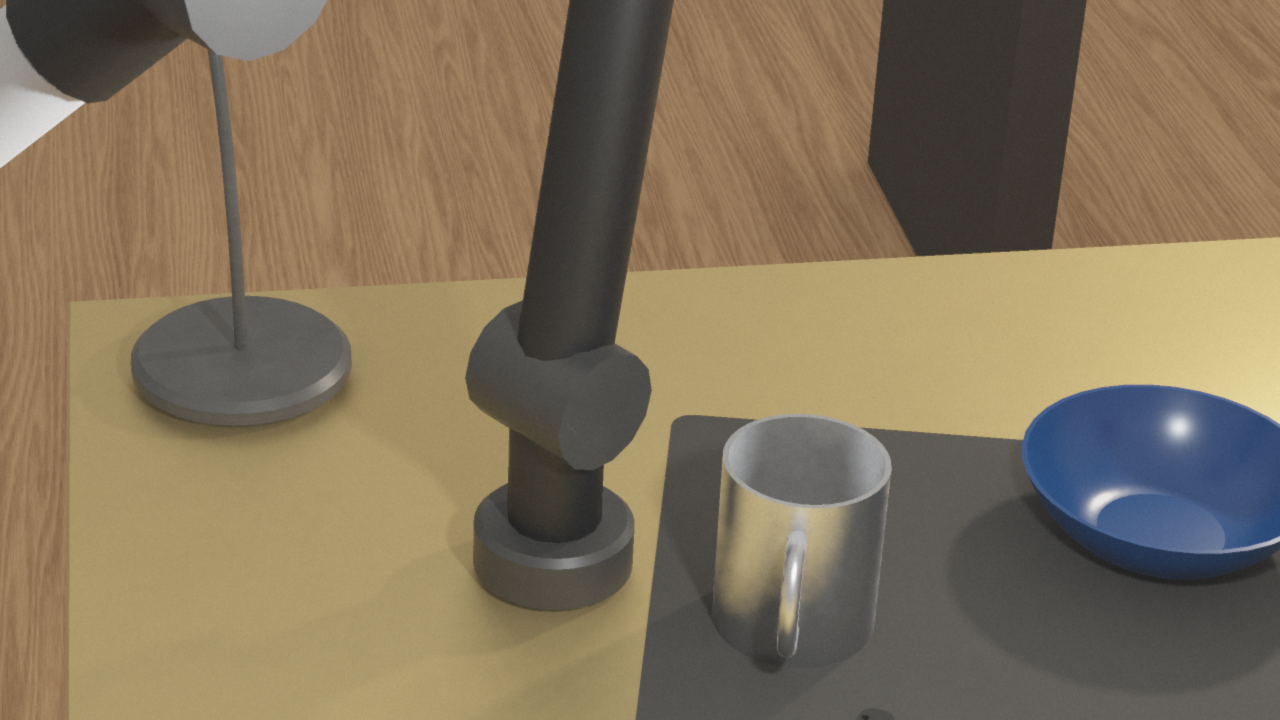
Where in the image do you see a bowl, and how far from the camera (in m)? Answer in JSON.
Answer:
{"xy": [1159, 478], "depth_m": 1.568}

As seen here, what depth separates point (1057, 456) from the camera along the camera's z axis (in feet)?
5.08

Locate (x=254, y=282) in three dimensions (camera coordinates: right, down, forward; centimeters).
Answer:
(-45.0, -9.0, 312.5)

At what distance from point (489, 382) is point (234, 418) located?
9.26 inches

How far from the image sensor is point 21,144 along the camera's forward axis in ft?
3.15

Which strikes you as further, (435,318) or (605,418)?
(435,318)

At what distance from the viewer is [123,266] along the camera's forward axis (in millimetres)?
3144

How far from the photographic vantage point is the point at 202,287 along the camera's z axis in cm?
311.1

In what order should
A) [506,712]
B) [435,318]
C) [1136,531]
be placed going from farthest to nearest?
[435,318], [1136,531], [506,712]

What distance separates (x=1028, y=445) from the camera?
1519 mm

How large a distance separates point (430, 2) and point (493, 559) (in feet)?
8.06

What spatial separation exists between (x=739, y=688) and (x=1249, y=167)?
88.56 inches

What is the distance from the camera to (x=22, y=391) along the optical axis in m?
2.91

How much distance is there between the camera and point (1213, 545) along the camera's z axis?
151.8cm

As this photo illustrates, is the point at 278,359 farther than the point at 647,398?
Yes

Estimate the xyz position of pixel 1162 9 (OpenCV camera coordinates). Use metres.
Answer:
(0.760, -0.510, 3.895)

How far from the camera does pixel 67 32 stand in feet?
3.01

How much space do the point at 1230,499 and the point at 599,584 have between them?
0.38 metres
